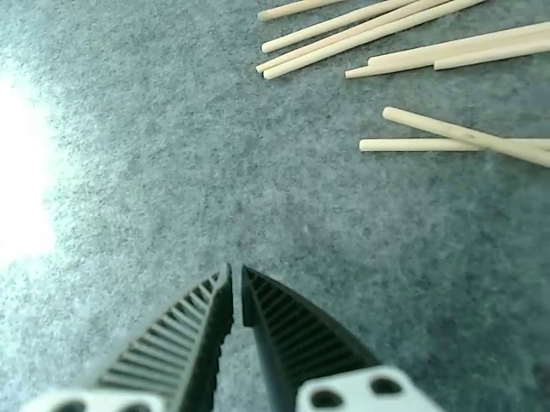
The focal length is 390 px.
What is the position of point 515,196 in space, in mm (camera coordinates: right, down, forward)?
(97, -4, 155)

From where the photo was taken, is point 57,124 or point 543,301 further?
point 57,124

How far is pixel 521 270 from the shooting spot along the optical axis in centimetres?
14.5

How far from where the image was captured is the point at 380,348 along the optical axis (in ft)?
0.487

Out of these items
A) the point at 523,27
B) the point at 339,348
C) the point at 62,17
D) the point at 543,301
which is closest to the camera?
the point at 339,348

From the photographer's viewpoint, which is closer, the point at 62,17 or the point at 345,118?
the point at 345,118

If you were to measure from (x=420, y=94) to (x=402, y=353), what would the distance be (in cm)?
11.8

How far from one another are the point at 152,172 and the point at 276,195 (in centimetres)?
7.5

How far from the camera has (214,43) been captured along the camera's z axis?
0.242m

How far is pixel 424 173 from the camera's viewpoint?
0.170 m

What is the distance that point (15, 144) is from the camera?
0.260 meters

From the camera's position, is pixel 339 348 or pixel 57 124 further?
pixel 57 124

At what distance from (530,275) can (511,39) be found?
0.359 feet

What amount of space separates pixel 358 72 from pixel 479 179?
0.079 metres

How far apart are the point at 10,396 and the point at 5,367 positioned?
0.015m

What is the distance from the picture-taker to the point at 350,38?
208 mm

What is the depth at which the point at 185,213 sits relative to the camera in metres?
0.199

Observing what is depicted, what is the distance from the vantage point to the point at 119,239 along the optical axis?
204 millimetres

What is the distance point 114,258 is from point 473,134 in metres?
0.179

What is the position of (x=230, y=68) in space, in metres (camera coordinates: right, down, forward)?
(-0.025, -0.082, 0.230)

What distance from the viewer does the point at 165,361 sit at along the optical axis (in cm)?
8.6

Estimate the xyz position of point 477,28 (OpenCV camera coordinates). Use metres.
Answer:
(0.099, -0.087, 0.189)

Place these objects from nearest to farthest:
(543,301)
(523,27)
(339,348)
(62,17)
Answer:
(339,348), (543,301), (523,27), (62,17)
